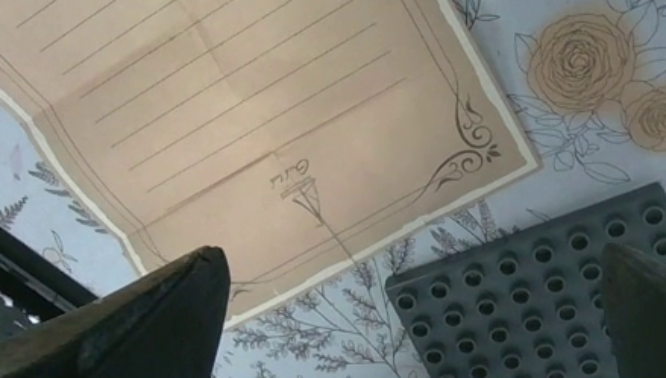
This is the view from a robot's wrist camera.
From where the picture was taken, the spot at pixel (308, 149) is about 28.4 centimeters away.
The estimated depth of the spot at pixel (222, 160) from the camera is 29.3 centimeters.
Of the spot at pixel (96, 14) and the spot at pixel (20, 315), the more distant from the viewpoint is the spot at pixel (20, 315).
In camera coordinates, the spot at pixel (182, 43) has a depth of 27.6 centimeters.
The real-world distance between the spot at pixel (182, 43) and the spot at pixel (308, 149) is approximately 6.7 centimeters.
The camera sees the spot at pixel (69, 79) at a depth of 29.1 centimeters.
